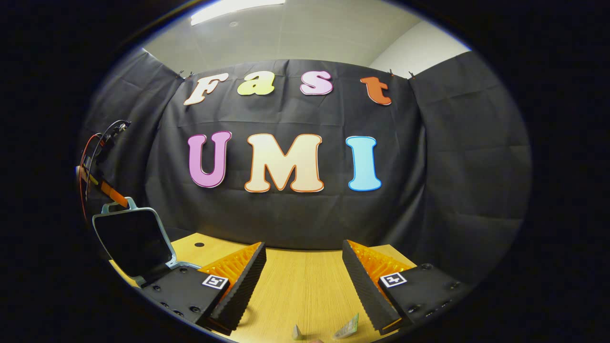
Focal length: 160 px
### Guess how far the table at (x=305, y=276) is from the lens. Reply in plain English.
It's roughly 18.1 inches from the lens.

### I'd like the distance from the camera to the point at (x=263, y=126). Reply in plain English.
About 27.5 inches from the camera.

### What's the depth of the point at (x=269, y=185) in this frame? Reply in plain English.
The depth is 26.4 inches.

### What is the depth value of the point at (x=277, y=137)? Reply in plain English.
The camera is 27.4 inches from the point at (x=277, y=137).

### So which is further, the point at (x=315, y=265) or the point at (x=392, y=221)? Reply in plain English.
the point at (x=392, y=221)

### Length of the straight line joining the point at (x=277, y=137) and the table at (x=305, y=276)? Reply in plain English.
About 27.3 inches.

### Need depth of the point at (x=347, y=116) from the camera. Reply in plain English.
Close to 29.0 inches.

### Straight-line distance, the point at (x=347, y=116) to the point at (x=315, y=265)? Reply in plain English.
Somewhere around 32.9 inches.

